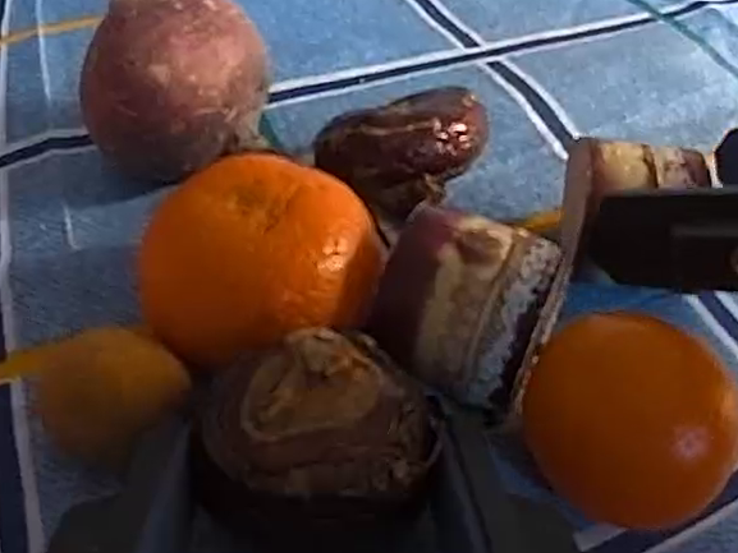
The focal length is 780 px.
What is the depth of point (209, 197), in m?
0.142
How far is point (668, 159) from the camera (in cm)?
15.2
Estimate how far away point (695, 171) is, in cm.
15.0
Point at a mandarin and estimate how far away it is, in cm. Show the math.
Pixel: (259, 250)
Edge pixels: (138, 288), (370, 215)
Size in the image = sqrt((370 - 138)^2 + (288 - 215)^2) = 243 px
Real size: about 4.4 cm
Distance = focal length * real size / size in the image = 780 * 4.4 / 243 = 14.1 cm
